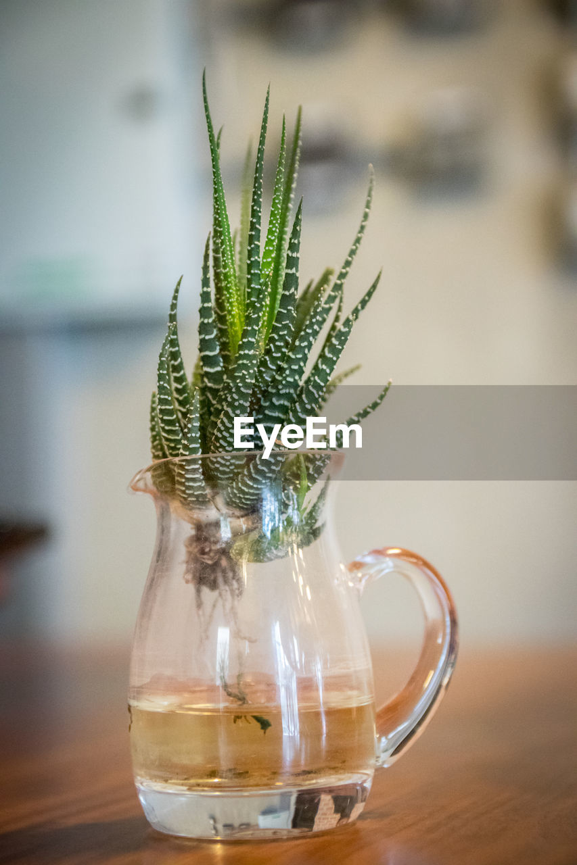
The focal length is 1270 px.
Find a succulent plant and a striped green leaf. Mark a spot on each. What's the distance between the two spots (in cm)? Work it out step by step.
Succulent plant: at (254, 353), depth ≈ 38.6 cm
Striped green leaf: at (224, 241), depth ≈ 41.8 cm
Offset in the image plane ≈ 4.0 cm
Depth offset = 41.8 - 38.6 = 3.2 cm
Straight-line distance = √(offset in the image plane² + depth offset²) = √(4.0² + 3.2²) = 5.1 cm
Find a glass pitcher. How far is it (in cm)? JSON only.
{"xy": [267, 655], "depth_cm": 37.6}
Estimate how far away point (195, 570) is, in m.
0.39
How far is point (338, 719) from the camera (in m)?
0.38
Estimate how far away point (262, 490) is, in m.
0.38
